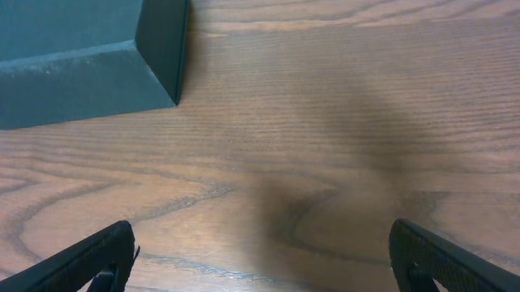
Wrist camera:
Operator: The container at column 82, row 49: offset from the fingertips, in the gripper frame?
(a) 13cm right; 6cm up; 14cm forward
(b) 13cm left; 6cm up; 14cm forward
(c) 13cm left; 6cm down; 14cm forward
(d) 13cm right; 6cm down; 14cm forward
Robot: (b) 13cm left; 6cm up; 14cm forward
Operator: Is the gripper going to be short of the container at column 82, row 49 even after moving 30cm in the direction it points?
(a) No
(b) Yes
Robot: (a) No
